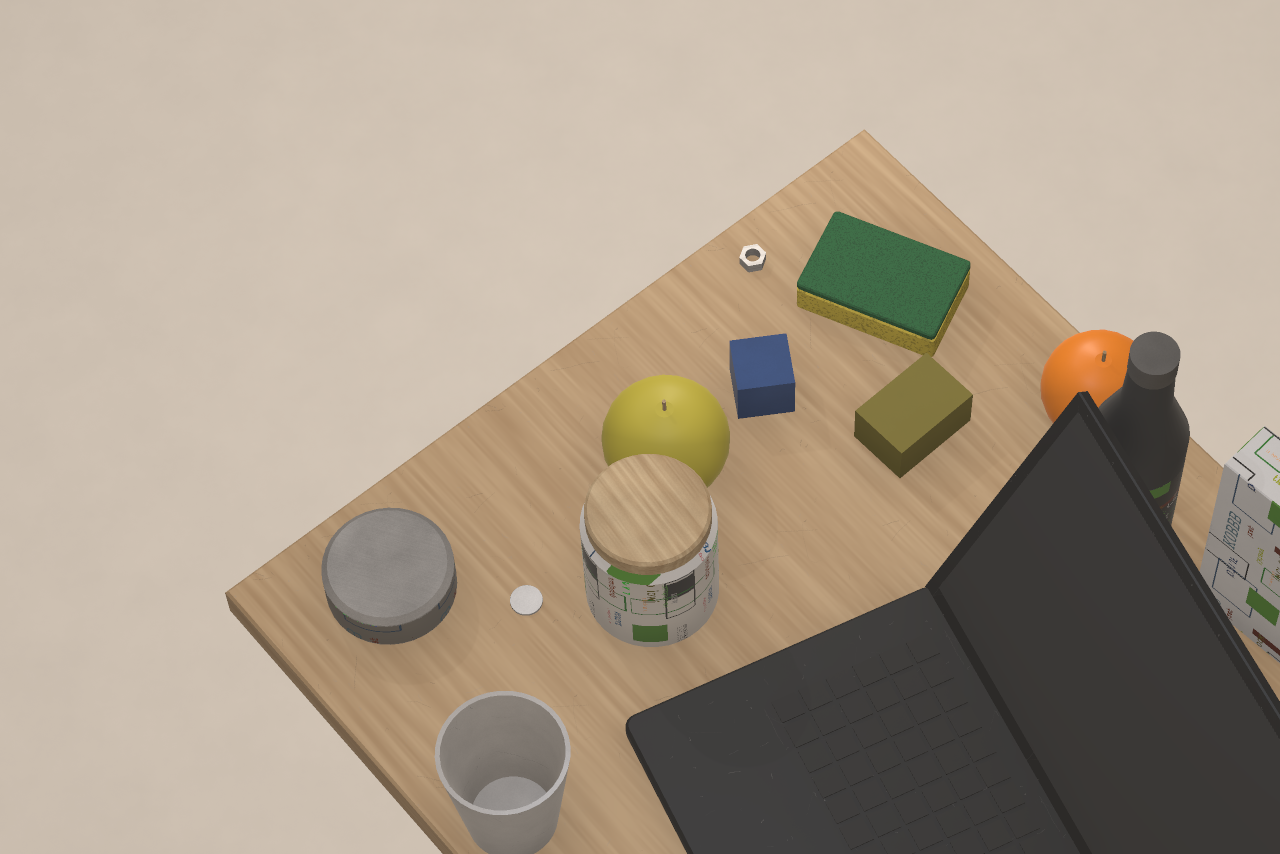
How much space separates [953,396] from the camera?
7.669 ft

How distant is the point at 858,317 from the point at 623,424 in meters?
0.195

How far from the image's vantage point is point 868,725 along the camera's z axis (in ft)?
7.371

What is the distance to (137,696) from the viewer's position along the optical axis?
10.881 feet

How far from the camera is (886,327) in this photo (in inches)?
93.76

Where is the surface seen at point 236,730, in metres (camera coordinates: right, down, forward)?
(-0.371, 0.279, 3.296)

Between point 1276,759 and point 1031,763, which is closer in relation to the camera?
point 1276,759

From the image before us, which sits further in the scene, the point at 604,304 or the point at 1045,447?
the point at 604,304

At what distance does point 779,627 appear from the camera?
2.297 m

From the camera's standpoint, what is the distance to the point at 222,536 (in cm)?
339.6

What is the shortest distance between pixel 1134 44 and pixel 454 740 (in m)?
1.691

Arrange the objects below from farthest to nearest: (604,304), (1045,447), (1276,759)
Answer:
(604,304)
(1045,447)
(1276,759)

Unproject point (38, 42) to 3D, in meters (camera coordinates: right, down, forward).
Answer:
(-0.618, -0.395, 3.686)

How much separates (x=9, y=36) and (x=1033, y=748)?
1818 mm

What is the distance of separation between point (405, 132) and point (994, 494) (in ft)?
4.602

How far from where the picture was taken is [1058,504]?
7.168 ft

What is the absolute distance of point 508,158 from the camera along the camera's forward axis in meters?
3.598
